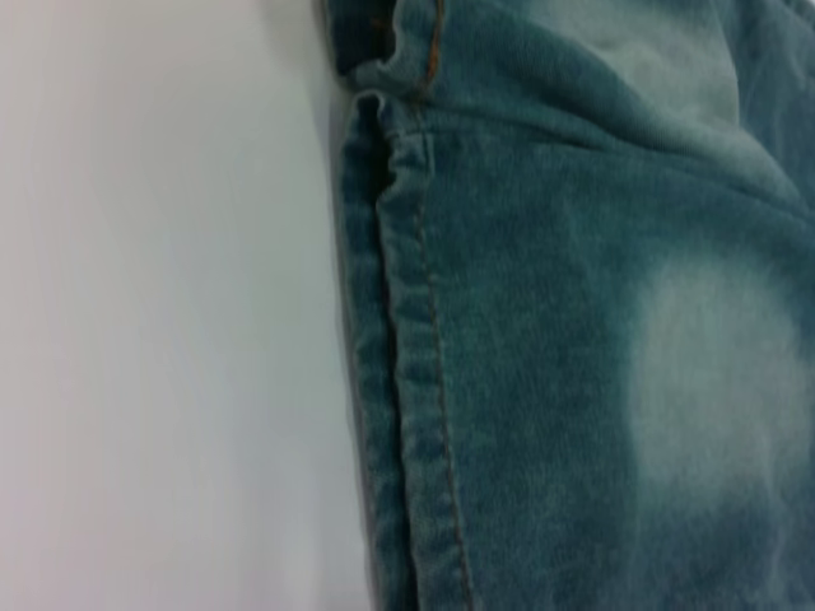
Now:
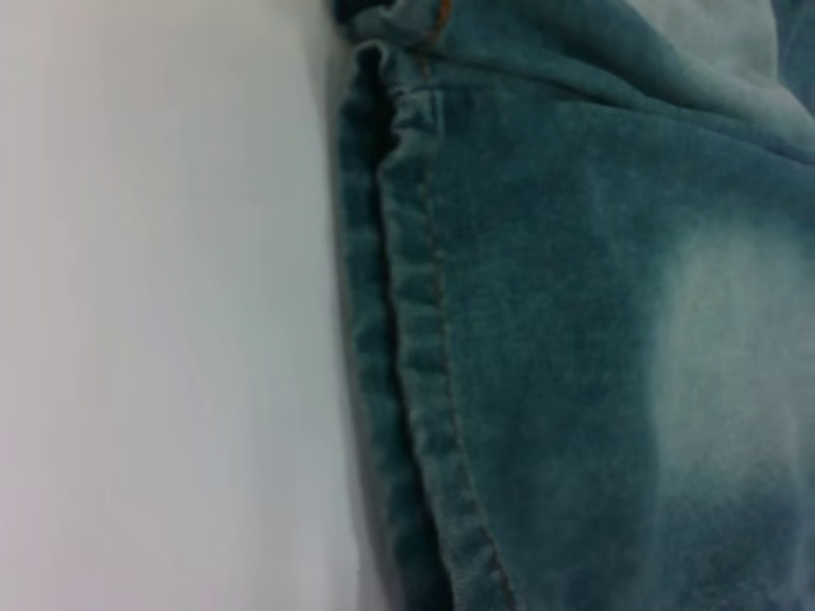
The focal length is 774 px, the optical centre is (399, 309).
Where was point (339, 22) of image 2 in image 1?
[340, 73]
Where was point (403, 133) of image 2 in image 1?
[398, 170]
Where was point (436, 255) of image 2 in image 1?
[430, 278]
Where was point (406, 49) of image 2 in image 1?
[401, 97]
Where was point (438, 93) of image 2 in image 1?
[429, 136]
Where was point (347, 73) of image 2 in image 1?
[348, 118]
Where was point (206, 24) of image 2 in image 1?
[227, 77]
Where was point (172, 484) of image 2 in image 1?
[199, 476]
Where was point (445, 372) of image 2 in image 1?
[439, 383]
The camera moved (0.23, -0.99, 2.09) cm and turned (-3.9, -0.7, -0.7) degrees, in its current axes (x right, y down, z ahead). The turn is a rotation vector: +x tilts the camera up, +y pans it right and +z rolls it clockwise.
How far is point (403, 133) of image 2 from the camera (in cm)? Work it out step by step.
Match in image 1: (398, 170)
Lens distortion: small
Without the rotation = (398, 170) rotated by (3.9, 0.7, 0.7) degrees = (410, 115)
Disparity in y = 115 - 133 = -18 px
Pixels from centre = 115 - 309 = -194 px
Depth = (focal length · move down - pixels from centre · move ahead) / disparity = (774 · (-0.99) - (-194) · 2.09) / (-18) = (-766.26 - (-405.46)) / (-18) = -360.8 / (-18) = 20.0 cm
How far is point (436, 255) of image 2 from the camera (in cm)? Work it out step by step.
Match in image 1: (430, 278)
Lens distortion: small
Without the rotation = (430, 278) rotated by (3.9, 0.7, 0.7) degrees = (440, 225)
Disparity in y = 225 - 255 = -30 px
Pixels from centre = 225 - 309 = -84 px
Depth = (focal length · move down - pixels from centre · move ahead) / disparity = (774 · (-0.99) - (-84) · 2.09) / (-30) = (-766.26 - (-175.56)) / (-30) = -590.7 / (-30) = 19.7 cm
